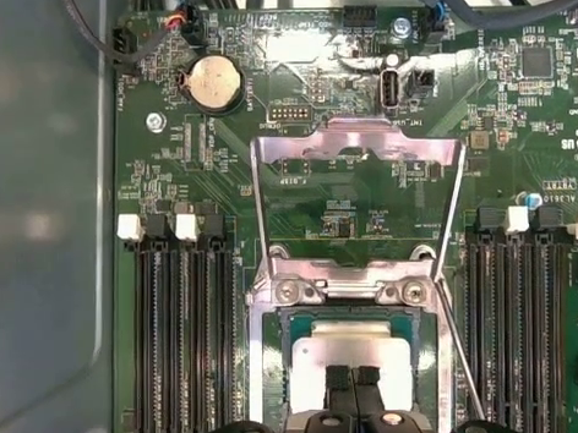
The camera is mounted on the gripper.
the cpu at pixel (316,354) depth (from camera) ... 17.4 cm
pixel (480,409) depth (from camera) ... 17.7 cm
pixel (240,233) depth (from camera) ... 18.7 cm
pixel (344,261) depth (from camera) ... 18.3 cm
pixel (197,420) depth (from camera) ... 18.7 cm
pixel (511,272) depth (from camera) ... 17.4 cm
